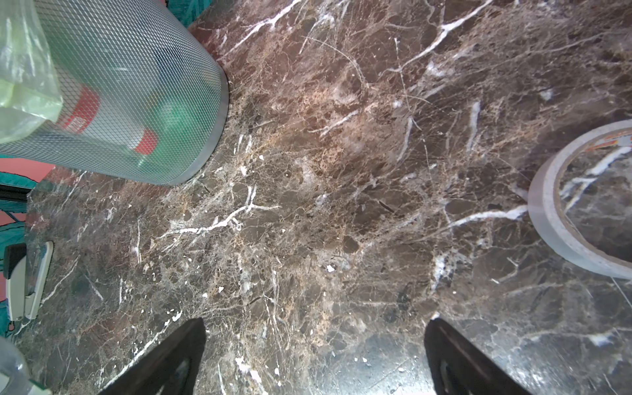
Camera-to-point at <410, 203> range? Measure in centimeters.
Approx. 20.2 cm

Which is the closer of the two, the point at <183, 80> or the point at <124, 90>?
The point at <124, 90>

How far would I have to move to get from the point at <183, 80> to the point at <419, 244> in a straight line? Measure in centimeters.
Approx. 31.3 cm

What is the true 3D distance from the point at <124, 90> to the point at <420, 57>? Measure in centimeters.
Approx. 30.0 cm

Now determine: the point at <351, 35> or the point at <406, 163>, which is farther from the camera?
The point at <351, 35>

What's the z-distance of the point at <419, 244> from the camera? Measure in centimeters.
Approx. 19.4 cm

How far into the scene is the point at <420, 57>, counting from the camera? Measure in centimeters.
Approx. 22.1 cm

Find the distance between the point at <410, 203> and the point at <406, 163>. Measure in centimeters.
Approx. 3.6 cm

